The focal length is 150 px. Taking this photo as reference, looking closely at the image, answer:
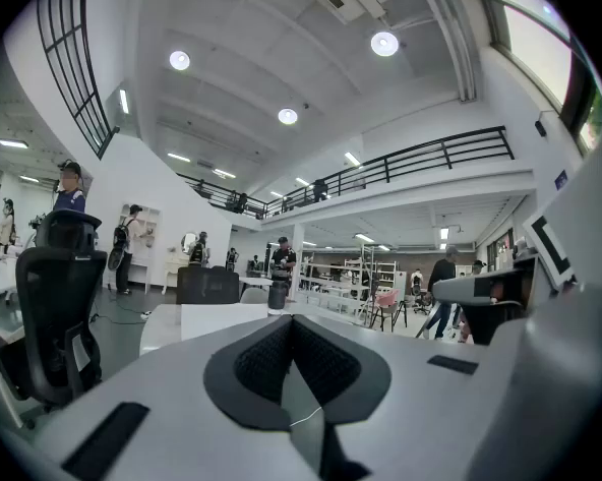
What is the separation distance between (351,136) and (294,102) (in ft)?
7.09

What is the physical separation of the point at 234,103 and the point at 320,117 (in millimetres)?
2955

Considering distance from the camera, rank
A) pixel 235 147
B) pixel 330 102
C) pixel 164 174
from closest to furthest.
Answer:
1. pixel 164 174
2. pixel 330 102
3. pixel 235 147

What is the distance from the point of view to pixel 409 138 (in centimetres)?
272.7

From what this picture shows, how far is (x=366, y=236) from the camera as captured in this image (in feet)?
15.90

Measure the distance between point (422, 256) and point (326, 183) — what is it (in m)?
5.19

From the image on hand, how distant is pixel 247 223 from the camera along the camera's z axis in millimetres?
5699

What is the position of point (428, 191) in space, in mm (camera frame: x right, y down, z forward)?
(2109, -804, 2088)

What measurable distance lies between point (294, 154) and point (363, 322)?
592.6cm

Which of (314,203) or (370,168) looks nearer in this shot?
(370,168)

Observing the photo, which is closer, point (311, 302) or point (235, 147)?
point (311, 302)

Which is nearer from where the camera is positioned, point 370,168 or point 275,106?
point 370,168

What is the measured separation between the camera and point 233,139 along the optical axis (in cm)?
538.0

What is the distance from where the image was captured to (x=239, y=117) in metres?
4.42

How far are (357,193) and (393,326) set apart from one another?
3.08 m

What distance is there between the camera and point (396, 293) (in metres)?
4.54

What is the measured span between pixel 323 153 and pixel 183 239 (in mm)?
4915

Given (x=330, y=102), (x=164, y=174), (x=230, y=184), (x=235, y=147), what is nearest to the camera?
(x=164, y=174)

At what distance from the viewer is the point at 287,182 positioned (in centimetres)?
733.1

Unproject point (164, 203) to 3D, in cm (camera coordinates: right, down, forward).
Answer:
(-318.2, -87.3, 279.2)

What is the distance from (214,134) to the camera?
5.01m

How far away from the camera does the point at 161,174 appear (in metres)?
2.72

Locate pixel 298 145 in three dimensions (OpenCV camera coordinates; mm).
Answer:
(-67, -3584, 5286)
